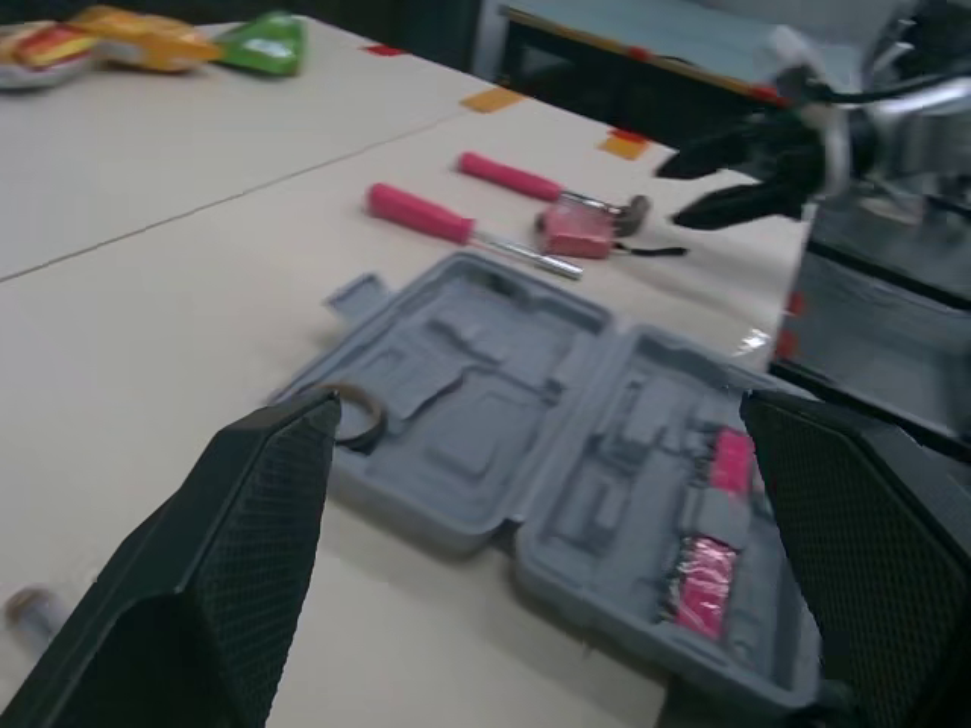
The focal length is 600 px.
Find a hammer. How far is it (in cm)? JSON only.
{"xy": [628, 216], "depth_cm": 50.9}
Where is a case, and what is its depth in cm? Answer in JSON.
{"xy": [554, 423], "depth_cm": 29.3}
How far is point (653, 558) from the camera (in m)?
0.253
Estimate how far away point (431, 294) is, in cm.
36.5
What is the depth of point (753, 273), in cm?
50.0
